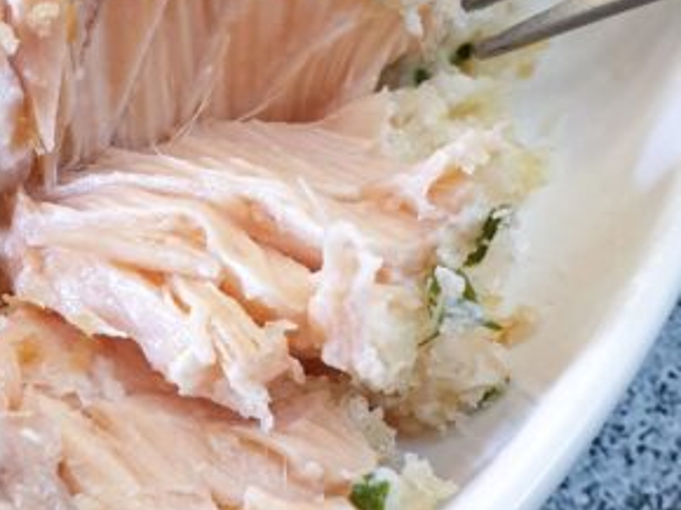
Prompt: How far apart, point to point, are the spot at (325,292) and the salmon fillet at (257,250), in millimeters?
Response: roughly 10 mm

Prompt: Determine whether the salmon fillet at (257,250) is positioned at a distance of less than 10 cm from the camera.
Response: nope

